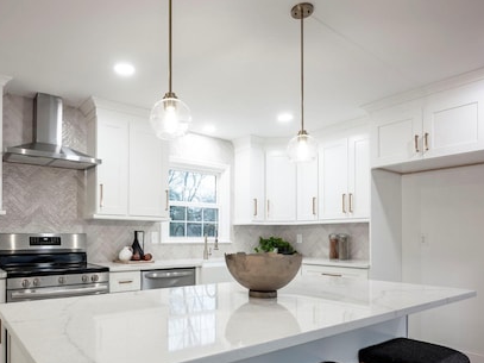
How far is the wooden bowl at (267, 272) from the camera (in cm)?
155.3
